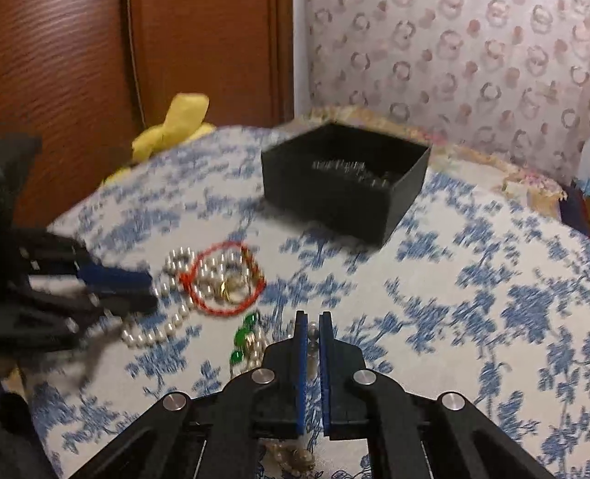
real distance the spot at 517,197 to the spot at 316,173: 40.1 in
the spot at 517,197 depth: 32.4 in
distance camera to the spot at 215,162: 15.1 in
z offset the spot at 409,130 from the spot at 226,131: 31.0 in
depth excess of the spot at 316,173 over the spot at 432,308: 1.8 in
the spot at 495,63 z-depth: 49.1 in
